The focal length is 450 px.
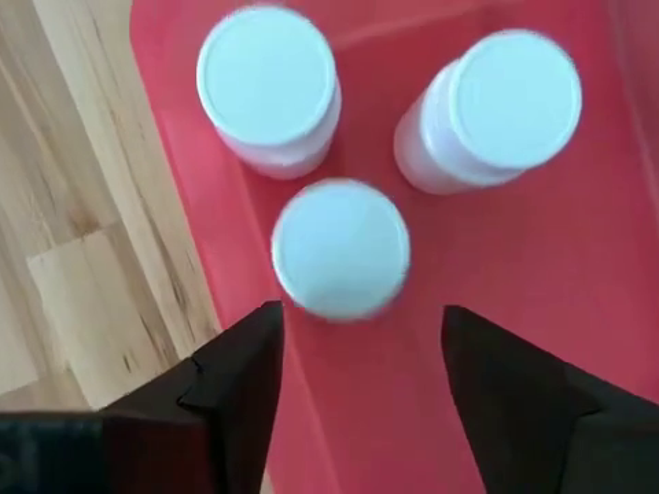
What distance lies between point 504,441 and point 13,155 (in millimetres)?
204

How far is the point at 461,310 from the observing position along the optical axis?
10.2cm

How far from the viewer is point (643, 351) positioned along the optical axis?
194mm

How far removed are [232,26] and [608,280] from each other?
18.1cm

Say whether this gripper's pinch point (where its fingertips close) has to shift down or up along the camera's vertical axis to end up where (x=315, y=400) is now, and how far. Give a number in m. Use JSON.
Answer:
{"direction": "down", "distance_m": 0.046}

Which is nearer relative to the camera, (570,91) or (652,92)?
(570,91)

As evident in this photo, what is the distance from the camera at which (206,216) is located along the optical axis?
0.185m

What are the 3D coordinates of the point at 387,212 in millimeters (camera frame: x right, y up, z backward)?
(15, 9, -113)

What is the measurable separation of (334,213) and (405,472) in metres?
0.138

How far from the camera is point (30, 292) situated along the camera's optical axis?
18.4 centimetres

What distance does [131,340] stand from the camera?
187 mm

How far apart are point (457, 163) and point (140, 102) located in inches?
5.15

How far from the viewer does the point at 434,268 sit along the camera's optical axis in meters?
0.189

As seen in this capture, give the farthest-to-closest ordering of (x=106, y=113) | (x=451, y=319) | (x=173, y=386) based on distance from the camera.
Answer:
(x=106, y=113) → (x=451, y=319) → (x=173, y=386)

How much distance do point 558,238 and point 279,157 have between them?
130mm

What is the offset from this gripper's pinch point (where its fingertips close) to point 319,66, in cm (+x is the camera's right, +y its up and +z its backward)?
(-1.3, 6.5, -0.3)

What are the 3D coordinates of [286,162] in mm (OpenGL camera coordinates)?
(-14, 27, -140)

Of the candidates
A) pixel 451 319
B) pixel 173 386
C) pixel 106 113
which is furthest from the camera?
pixel 106 113

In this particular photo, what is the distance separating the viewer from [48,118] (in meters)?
0.181

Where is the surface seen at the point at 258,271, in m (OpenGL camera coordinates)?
(-0.030, -0.010, -0.187)

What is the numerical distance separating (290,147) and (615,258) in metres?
0.156

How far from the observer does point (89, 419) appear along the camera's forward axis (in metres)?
0.035

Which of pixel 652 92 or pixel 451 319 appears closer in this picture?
pixel 451 319

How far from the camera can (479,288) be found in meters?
0.190

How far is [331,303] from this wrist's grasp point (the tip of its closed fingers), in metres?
0.012

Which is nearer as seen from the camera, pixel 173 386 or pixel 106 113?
pixel 173 386

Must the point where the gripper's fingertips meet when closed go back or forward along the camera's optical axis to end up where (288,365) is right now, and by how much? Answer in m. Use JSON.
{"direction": "forward", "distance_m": 0.080}
